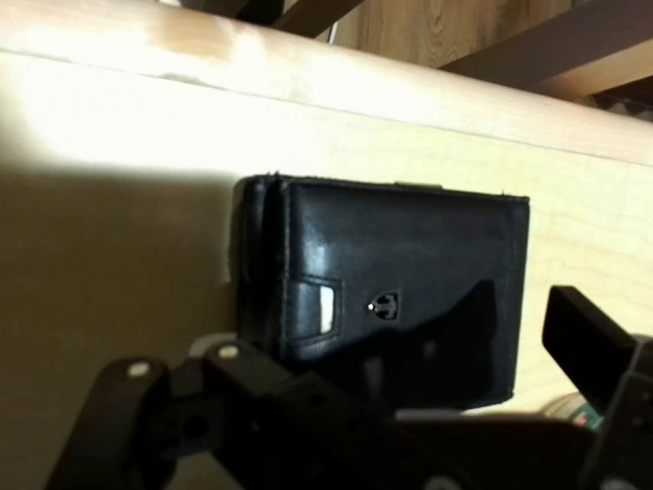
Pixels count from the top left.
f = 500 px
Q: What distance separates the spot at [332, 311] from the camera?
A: approximately 16.0 centimeters
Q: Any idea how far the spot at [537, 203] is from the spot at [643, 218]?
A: approximately 8.0 centimeters
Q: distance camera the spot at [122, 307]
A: approximately 14.9 centimeters
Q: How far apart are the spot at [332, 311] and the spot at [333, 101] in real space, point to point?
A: approximately 7.2 centimeters
